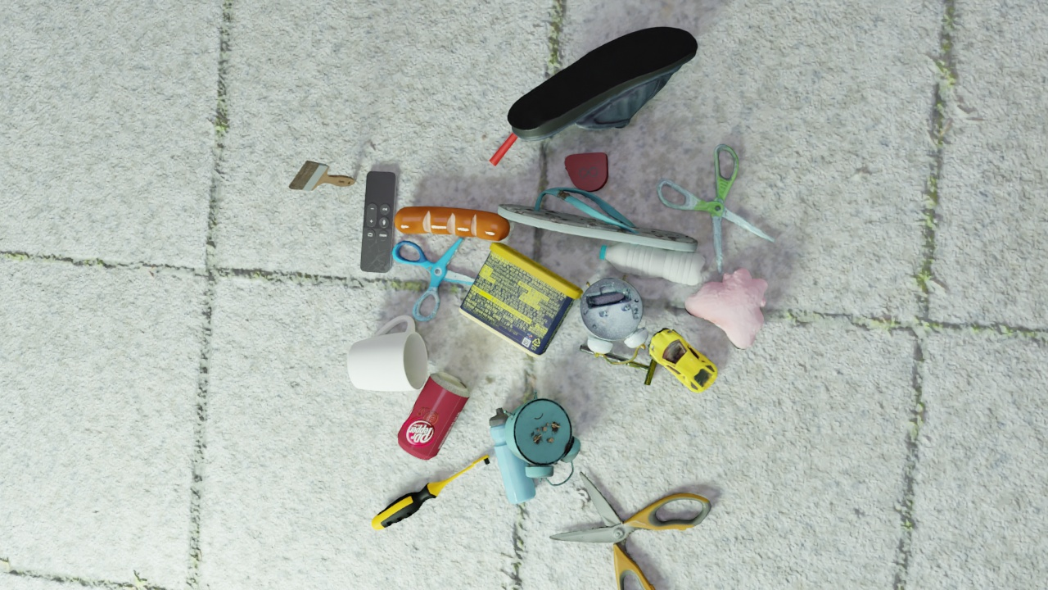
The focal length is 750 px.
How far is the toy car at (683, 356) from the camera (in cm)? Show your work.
Endpoints: (652, 336), (711, 384)
True size ≈ 10.1 cm
Size in the image = √((711 − 652)² + (384 − 336)²) = 76 px
Distance from the camera = focal length × true size ÷ size in the image = 750 × 10.1 ÷ 76 = 99.7 cm
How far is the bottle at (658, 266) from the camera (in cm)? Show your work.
Endpoints: (599, 256), (703, 270)
True size ≈ 14.0 cm
Size in the image = √((703 − 599)² + (270 − 256)²) = 105 px
Distance from the camera = focal length × true size ÷ size in the image = 750 × 14.0 ÷ 105 = 100.0 cm
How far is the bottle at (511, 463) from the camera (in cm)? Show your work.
Endpoints: (497, 408), (527, 501)
True size ≈ 13.4 cm
Size in the image = √((527 − 497)² + (501 − 408)²) = 98 px
Distance from the camera = focal length × true size ÷ size in the image = 750 × 13.4 ÷ 98 = 102.6 cm
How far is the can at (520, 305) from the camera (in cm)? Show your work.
Endpoints: (477, 275), (560, 325)
True size ≈ 13.1 cm
Size in the image = √((560 − 477)² + (325 − 275)²) = 97 px
Distance from the camera = focal length × true size ÷ size in the image = 750 × 13.1 ÷ 97 = 101.3 cm
